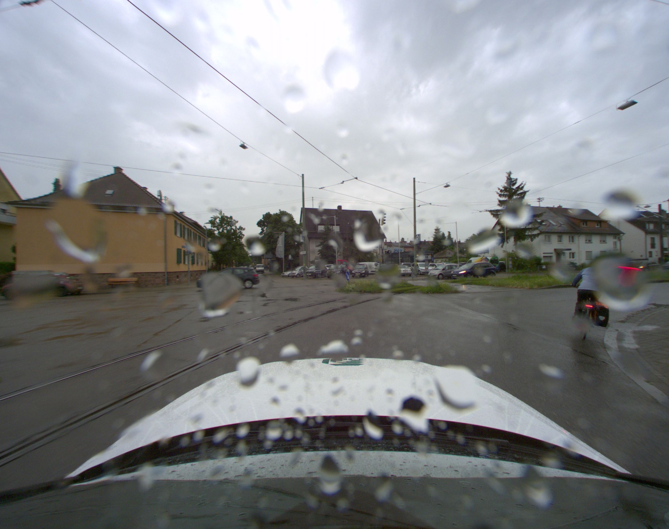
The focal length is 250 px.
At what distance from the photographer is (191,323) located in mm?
6598

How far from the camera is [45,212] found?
65.7ft

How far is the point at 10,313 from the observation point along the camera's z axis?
9.25 meters

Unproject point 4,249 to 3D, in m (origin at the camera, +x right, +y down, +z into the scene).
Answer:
(-36.69, -1.47, 27.40)

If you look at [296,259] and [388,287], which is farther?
[296,259]

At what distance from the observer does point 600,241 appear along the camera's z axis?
44.8 m

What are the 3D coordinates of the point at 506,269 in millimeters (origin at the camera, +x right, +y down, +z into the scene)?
(26373, 953, 39406)

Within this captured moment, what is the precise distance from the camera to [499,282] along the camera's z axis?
15.7 meters

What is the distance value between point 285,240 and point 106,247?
2360 centimetres

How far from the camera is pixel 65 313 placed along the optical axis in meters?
8.81

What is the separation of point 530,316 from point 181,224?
2985 cm

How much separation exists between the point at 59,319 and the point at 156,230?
17.4 m

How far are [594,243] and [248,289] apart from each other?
58.6 metres

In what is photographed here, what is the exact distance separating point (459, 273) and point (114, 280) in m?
30.4

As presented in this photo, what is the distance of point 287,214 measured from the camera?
44.5 metres

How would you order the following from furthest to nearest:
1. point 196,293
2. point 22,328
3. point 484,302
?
point 196,293 → point 484,302 → point 22,328

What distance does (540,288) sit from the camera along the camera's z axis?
13.4 meters

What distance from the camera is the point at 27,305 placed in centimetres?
1173

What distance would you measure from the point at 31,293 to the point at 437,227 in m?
76.6

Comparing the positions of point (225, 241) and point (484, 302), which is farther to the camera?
point (225, 241)

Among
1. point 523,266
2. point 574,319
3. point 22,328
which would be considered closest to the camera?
point 574,319

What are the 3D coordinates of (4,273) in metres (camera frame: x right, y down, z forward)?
(-25.33, 0.77, 18.91)

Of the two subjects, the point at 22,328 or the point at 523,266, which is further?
the point at 523,266
